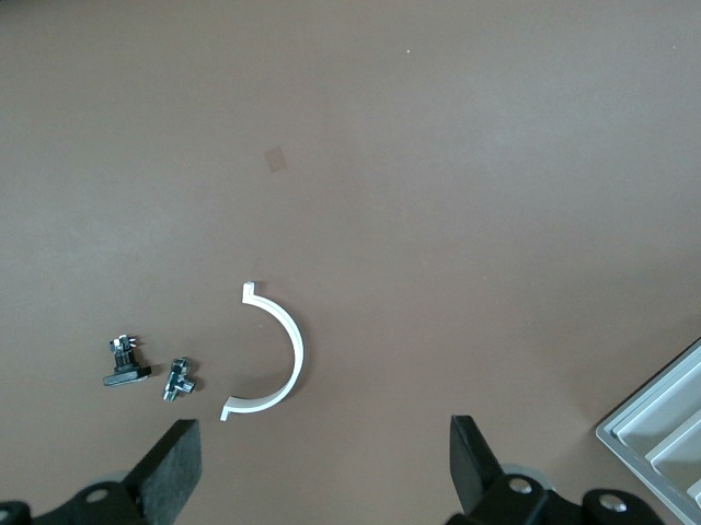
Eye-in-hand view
What is the depth value of the metal fitting at (181, 377) (millimetres)? Just the number. 577
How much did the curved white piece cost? Can't tell from the photo.
In this picture, how far from the camera is the spot at (395, 246) (millimetres)? Just the number. 557
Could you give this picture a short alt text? White curved piece and two small metal parts on a plain brownish-grey surface
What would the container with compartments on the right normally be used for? It's normally used for holding and sorting small items in separate sections.
How far apart are the spot at (607, 466) and the metal fitting at (181, 377) in real space, point to point (millimetres)? Just the number. 598
is the spot at (507, 49) closer than 820 millimeters to the camera
True or false? true
